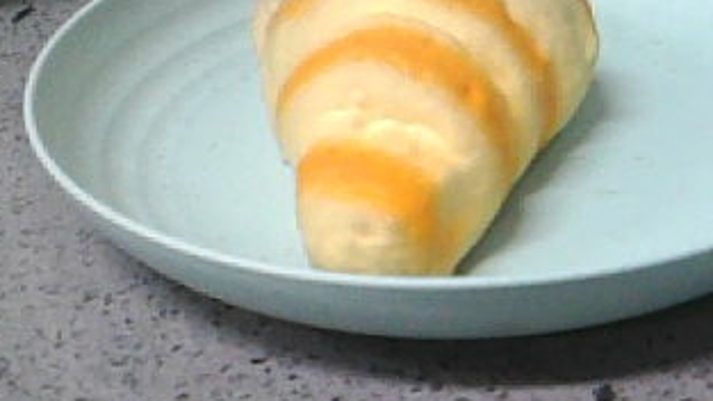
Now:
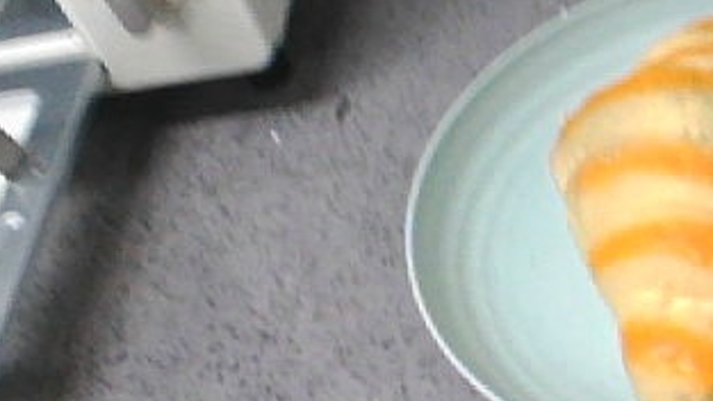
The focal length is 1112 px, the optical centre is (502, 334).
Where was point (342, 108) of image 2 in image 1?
[24, 14]
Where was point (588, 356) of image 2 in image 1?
[257, 231]
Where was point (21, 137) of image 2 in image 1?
out of view
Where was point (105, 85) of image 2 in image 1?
out of view
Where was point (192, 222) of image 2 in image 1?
out of view
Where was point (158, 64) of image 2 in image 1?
out of view
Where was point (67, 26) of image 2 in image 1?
out of view
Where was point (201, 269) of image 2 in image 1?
out of view
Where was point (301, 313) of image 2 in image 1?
out of view
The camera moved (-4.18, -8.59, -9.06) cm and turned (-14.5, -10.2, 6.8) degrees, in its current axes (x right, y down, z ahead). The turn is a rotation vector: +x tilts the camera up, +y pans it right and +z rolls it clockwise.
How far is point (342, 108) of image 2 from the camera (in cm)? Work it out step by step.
In image 1: (24, 14)
Lens distortion: small
Corrected for the turn = (24, 14) rotated by (14.5, 10.2, -6.8) degrees = (156, -236)
Parallax in y = -236 - 108 = -344 px
Pixels from centre = -236 - 334 = -570 px
Depth = (focal length × move down - pixels from centre × move ahead) / parallax = (1112 × (-8.59) - (-570) × (-9.06)) / (-344) = (-9552.08 - 5164.2) / (-344) = -14716.28 / (-344) = 42.8 cm
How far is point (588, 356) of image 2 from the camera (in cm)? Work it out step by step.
In image 1: (257, 231)
Lens distortion: small
Corrected for the turn = (257, 231) rotated by (14.5, 10.2, -6.8) degrees = (424, -40)
Parallax in y = -40 - 356 = -396 px
Pixels from centre = -40 - 334 = -374 px
Depth = (focal length × move down - pixels from centre × move ahead) / parallax = (1112 × (-8.59) - (-374) × (-9.06)) / (-396) = (-9552.08 - 3388.44) / (-396) = -12940.52 / (-396) = 32.7 cm
